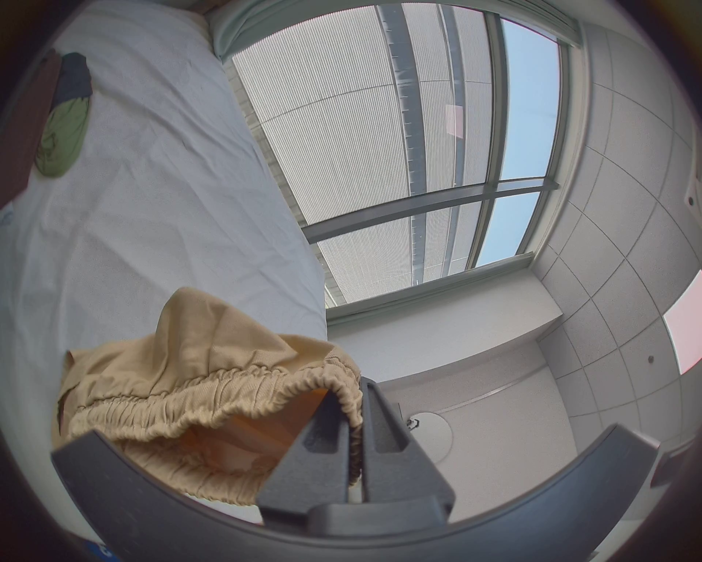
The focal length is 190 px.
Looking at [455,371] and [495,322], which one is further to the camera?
[455,371]

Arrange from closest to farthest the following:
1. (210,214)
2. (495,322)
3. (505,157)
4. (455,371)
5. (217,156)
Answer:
(210,214) < (217,156) < (505,157) < (495,322) < (455,371)

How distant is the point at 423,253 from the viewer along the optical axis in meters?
1.77

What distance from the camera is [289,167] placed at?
3.588 ft

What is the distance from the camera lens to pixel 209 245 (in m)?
0.43

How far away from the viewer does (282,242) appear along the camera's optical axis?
0.94m

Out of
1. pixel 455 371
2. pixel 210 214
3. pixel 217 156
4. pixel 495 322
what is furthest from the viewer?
pixel 455 371

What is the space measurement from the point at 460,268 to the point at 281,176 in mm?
2096

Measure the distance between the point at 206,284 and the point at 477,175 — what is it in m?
1.92

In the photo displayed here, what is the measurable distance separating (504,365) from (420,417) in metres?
1.29

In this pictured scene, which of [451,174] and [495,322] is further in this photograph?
[495,322]

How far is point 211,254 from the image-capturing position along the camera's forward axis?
438 mm

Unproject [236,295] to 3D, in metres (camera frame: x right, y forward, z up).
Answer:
(-0.335, 0.505, -0.042)

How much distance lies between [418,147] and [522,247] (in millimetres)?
2060

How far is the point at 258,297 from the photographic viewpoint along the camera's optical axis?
61.1cm

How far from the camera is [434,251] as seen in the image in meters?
1.78

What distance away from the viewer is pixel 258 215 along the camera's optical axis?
2.439 feet

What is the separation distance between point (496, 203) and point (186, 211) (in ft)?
7.18

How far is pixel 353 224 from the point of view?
1383 mm

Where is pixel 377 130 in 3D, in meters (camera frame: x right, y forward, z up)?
(0.171, 0.989, 0.949)

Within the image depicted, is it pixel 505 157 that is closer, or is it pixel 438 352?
pixel 505 157

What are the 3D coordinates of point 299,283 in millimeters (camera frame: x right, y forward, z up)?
(-285, 1037, -8)

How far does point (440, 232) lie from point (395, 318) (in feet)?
3.33
